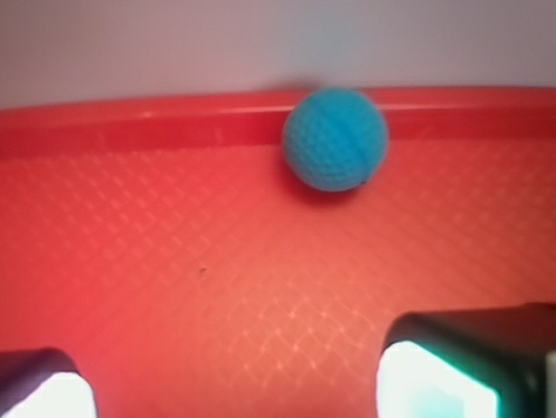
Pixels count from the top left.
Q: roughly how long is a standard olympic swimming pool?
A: an olympic swimming pool is 50 meters long.
Q: How far does the spot at pixel <178, 103> lie from the point of view of this shot in meters?
A: ~0.18 meters
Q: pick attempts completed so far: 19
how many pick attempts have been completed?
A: 19 pick attempts
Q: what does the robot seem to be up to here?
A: it looks like the gripper is reaching toward a ball, maybe to pick it up.
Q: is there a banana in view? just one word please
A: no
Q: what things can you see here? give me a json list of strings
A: ["ball", "tray", "gripper fingers"]
